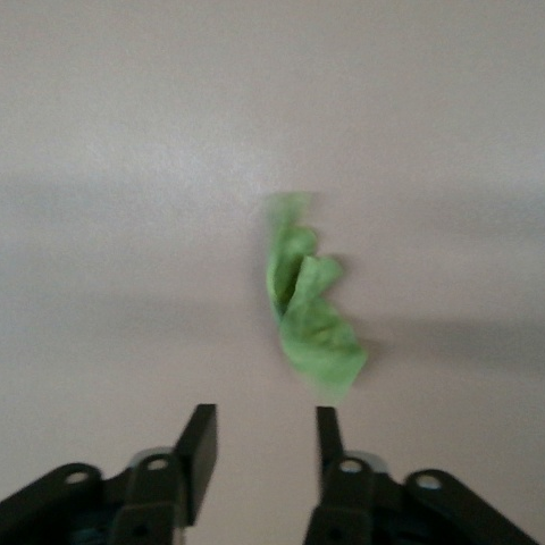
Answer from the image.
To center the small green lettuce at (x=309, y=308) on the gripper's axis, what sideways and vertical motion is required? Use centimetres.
right: 2.2 centimetres, then up: 3.0 centimetres
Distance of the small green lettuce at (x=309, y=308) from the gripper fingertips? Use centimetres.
14.0 centimetres
